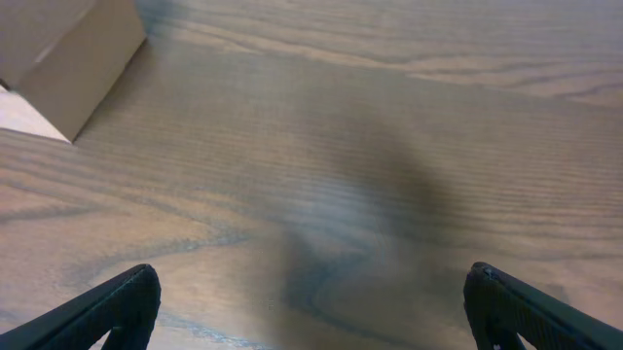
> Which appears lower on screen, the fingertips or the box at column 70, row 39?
the fingertips
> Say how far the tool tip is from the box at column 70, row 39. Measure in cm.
25.2cm
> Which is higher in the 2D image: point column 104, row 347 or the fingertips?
the fingertips
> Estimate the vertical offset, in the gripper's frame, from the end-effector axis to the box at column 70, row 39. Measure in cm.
up by 6.6cm
